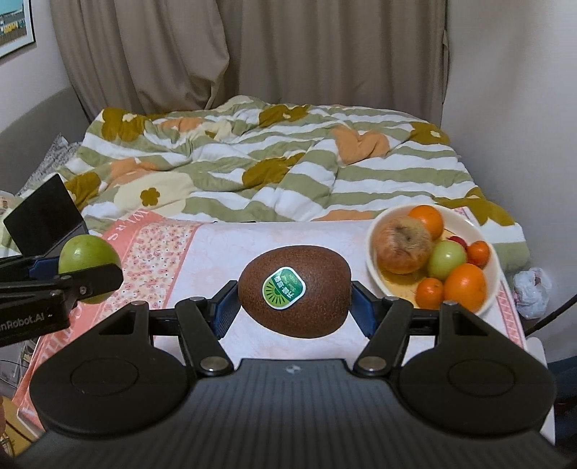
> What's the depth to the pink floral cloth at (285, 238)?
The camera is 15.4 inches from the pink floral cloth at (285, 238).
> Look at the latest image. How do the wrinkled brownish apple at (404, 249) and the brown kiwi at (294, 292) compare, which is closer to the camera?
It looks like the brown kiwi is nearer.
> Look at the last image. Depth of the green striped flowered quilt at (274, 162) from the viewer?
It's roughly 32.6 inches from the lens.
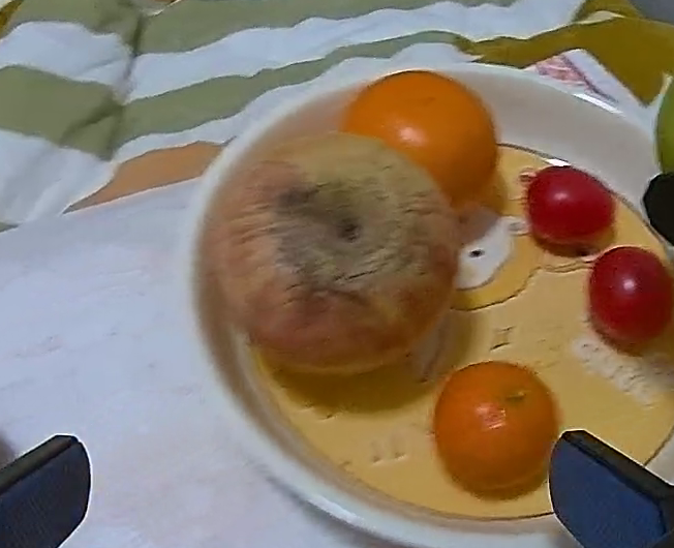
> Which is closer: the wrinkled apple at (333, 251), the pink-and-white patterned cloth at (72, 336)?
The wrinkled apple, by the look of it.
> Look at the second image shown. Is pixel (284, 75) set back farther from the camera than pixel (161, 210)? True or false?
True
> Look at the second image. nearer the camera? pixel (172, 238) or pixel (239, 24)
Pixel (172, 238), it seems.
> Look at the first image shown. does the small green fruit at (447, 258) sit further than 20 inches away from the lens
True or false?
False
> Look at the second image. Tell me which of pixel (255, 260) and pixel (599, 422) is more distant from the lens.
Pixel (599, 422).
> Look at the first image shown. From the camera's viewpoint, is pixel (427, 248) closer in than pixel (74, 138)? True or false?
True
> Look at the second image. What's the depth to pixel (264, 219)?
That's 8.2 inches.
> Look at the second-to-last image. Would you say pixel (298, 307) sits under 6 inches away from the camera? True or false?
True
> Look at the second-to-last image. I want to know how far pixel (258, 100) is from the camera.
Pixel (258, 100) sits about 52.2 inches away.
